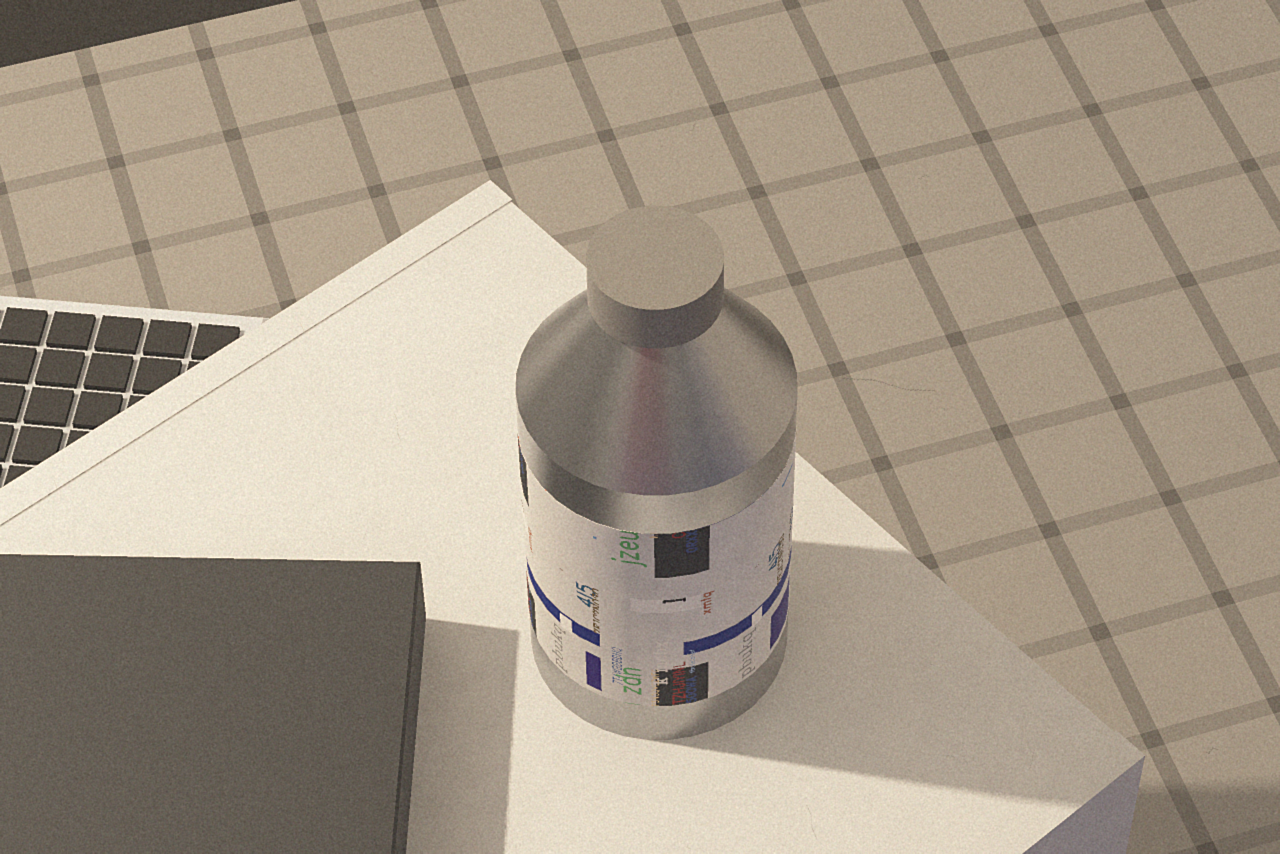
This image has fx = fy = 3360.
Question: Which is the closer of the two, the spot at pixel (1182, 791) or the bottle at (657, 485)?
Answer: The bottle at (657, 485).

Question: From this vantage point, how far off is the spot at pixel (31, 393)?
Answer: About 1.28 meters.

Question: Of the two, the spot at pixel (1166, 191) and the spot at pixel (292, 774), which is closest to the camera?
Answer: The spot at pixel (292, 774).

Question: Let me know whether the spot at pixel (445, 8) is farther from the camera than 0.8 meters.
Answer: Yes.

